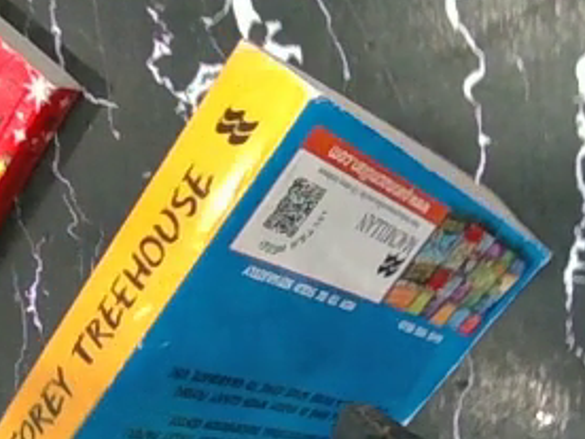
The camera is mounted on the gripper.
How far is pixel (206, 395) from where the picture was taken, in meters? Close to 0.196 m.
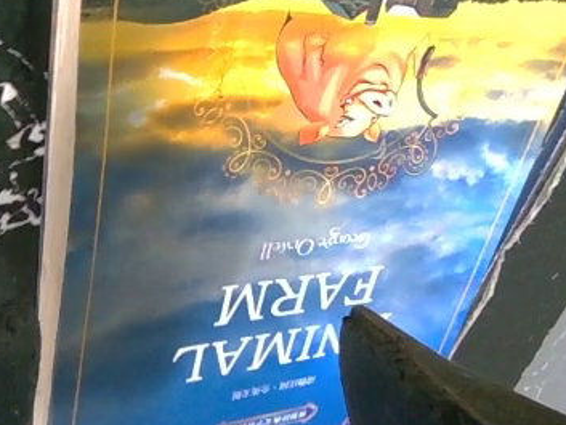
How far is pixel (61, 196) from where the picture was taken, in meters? Close to 0.143 m.
